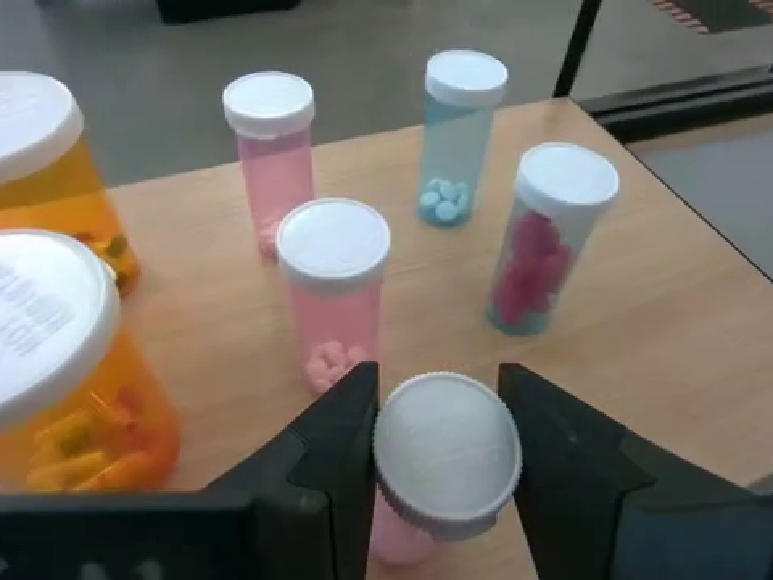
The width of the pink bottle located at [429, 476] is 0.024 m.
